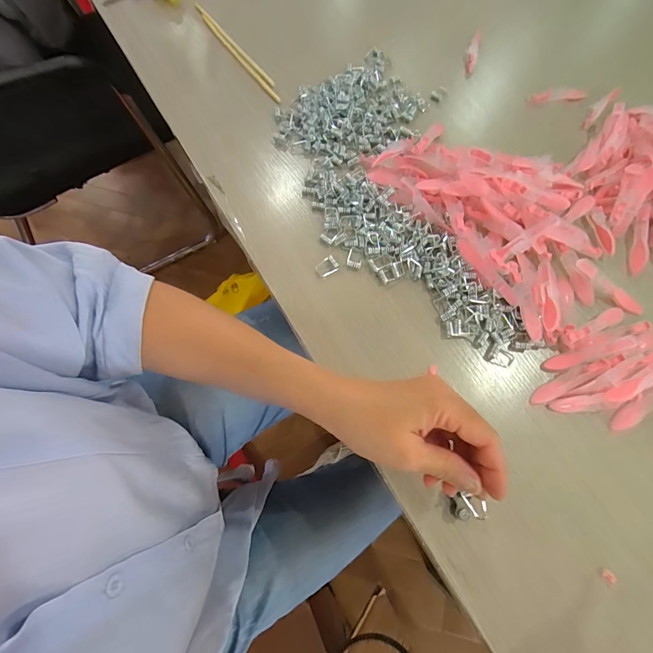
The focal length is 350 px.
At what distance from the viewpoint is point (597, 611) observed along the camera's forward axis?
0.25 metres

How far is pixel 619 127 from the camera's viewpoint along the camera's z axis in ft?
1.27

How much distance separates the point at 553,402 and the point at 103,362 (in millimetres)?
365

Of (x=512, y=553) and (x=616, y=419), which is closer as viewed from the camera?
(x=512, y=553)

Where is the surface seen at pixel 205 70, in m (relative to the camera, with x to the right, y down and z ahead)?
(-0.146, -0.309, 0.423)

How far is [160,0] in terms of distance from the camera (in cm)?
46.7

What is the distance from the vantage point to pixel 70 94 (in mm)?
641

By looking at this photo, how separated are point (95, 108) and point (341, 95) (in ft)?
1.85

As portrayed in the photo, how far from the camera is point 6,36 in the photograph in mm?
746

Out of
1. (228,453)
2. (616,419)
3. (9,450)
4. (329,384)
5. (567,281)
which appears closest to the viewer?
(9,450)

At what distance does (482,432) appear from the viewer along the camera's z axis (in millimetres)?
215

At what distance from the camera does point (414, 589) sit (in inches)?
34.22

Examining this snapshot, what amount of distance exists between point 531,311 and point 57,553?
383 mm

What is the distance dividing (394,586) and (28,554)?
93.1cm

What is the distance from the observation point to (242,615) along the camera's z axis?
39.0 cm

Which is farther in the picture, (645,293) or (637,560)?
(645,293)

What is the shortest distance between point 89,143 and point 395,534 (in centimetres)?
115.5

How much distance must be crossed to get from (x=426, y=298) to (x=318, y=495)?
33.6 centimetres

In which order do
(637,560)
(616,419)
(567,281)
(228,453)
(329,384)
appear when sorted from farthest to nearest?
(228,453), (567,281), (616,419), (637,560), (329,384)

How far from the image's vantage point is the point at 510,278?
0.33m

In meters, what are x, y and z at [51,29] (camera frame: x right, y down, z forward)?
(-0.653, -0.703, 0.827)

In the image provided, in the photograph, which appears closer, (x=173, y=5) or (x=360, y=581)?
(x=173, y=5)

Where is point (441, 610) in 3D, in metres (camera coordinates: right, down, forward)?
(0.281, 0.692, 0.852)
